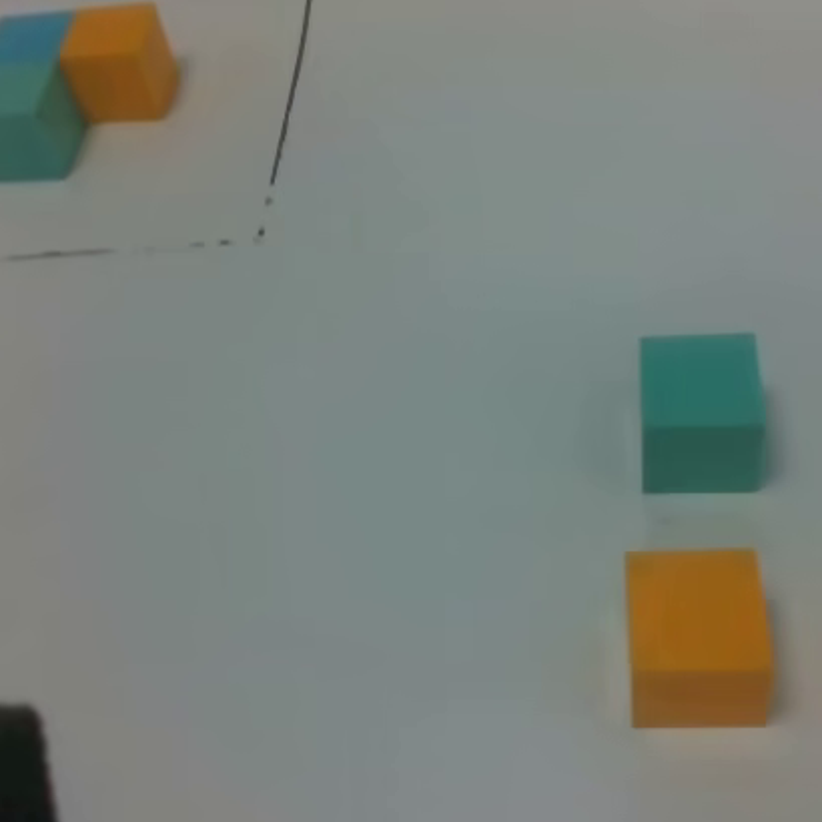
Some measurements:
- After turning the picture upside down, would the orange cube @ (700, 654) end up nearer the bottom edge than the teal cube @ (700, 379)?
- No
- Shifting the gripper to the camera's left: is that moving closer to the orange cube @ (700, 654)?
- No
